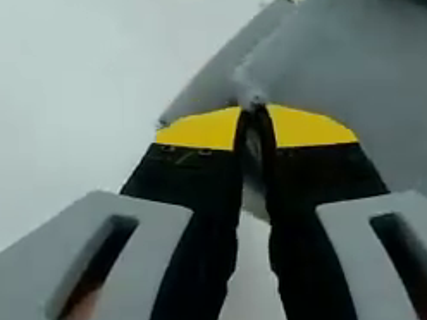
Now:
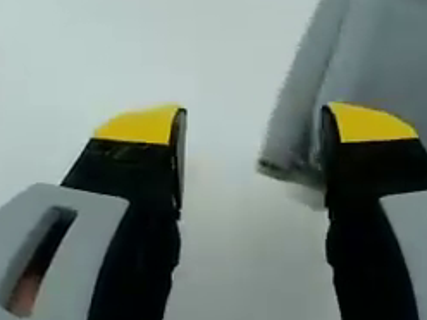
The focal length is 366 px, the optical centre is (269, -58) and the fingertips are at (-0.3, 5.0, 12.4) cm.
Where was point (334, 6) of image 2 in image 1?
[268, 19]
